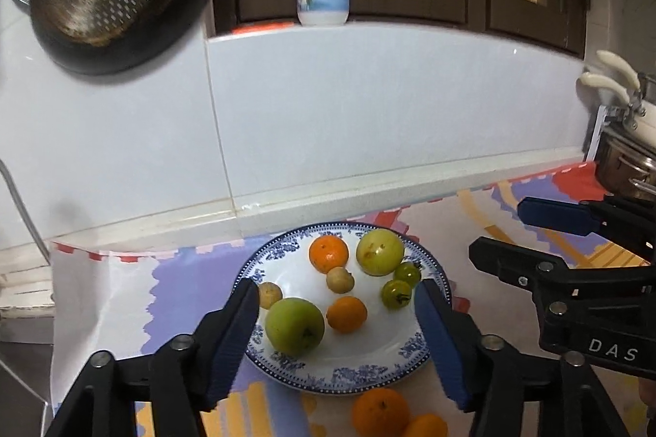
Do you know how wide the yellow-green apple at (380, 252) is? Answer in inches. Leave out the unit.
1.9
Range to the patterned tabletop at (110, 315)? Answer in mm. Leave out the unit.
258
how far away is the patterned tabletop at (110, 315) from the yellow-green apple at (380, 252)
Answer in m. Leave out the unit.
0.316
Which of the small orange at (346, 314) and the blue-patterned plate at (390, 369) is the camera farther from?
small orange
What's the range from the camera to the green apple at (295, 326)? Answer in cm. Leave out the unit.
21.9
